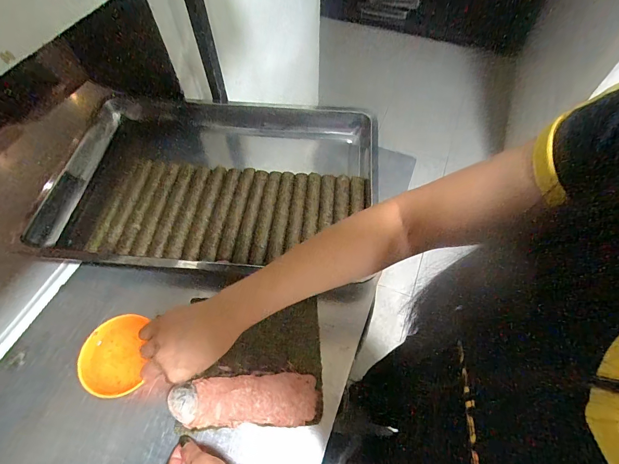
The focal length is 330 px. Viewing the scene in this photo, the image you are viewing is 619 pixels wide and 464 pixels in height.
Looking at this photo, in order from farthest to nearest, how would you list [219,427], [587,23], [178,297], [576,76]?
[576,76], [587,23], [178,297], [219,427]

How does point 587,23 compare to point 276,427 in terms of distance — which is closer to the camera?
point 276,427

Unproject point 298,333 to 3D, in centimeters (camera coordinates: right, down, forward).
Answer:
(-1.7, 15.1, 49.1)

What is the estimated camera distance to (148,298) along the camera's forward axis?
0.53 meters

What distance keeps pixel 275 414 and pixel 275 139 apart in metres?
0.54

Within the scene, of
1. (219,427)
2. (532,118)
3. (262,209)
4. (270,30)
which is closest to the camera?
(219,427)

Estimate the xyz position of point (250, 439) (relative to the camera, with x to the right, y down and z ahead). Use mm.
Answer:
(-78, 276, 442)

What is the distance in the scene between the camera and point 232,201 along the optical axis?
0.61 metres

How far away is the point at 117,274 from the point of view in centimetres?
55.0

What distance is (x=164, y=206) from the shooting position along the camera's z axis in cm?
59.6

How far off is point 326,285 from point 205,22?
0.57m

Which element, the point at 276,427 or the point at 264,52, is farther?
the point at 264,52

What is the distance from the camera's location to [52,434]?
1.460 feet

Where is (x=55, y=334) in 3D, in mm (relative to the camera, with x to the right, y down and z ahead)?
(-387, 157, 506)

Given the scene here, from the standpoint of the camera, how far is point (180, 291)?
0.55m

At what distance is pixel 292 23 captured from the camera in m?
1.28

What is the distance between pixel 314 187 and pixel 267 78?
4.268 ft

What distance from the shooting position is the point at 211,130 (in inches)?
28.85

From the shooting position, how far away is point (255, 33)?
1.29 meters

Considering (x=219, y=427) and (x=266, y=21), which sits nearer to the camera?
(x=219, y=427)

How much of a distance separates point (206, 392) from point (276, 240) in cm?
24.9

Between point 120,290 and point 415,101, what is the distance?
122.2 cm

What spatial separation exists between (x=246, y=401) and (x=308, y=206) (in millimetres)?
323
